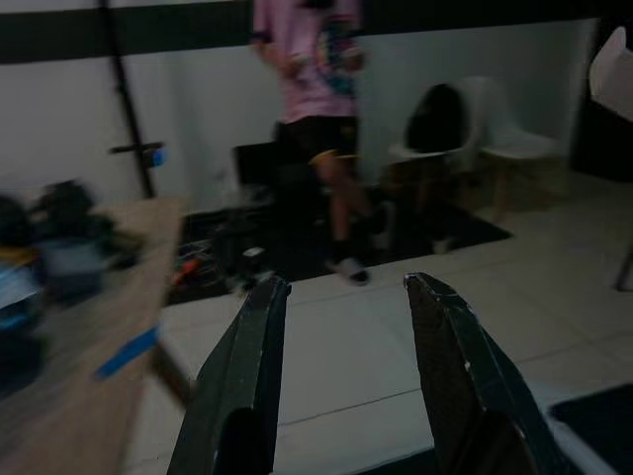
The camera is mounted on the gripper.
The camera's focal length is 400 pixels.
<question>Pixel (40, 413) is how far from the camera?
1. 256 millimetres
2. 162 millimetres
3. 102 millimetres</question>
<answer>1</answer>
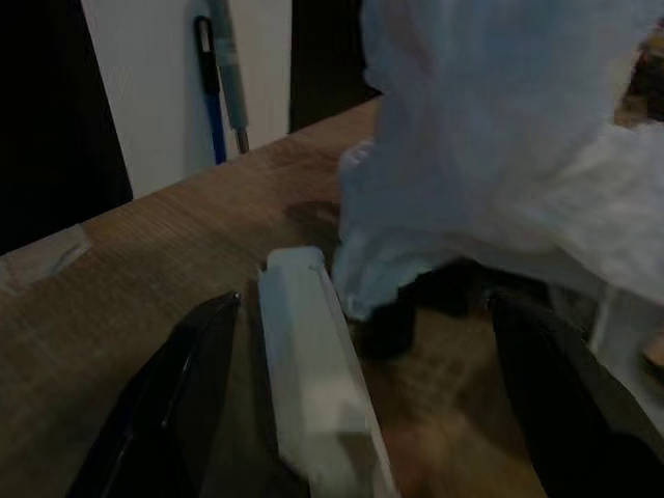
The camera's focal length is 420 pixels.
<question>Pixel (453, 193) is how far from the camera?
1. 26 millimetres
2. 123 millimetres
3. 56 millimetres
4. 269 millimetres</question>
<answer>2</answer>
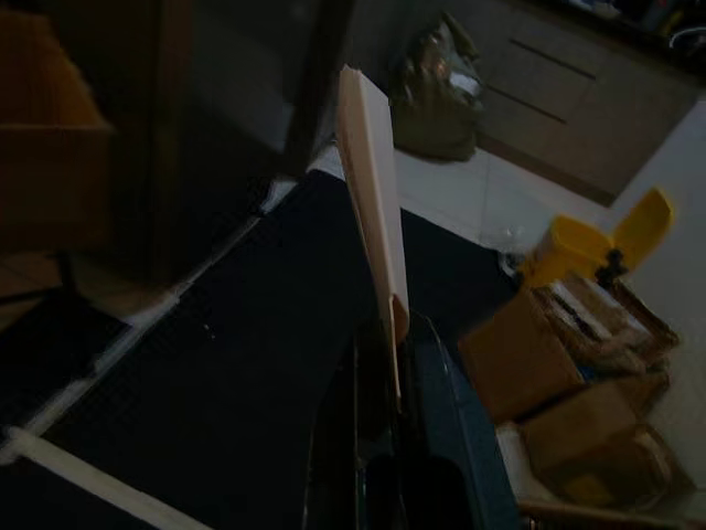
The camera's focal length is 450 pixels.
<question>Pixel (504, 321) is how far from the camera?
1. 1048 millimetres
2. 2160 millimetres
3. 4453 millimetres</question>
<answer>1</answer>
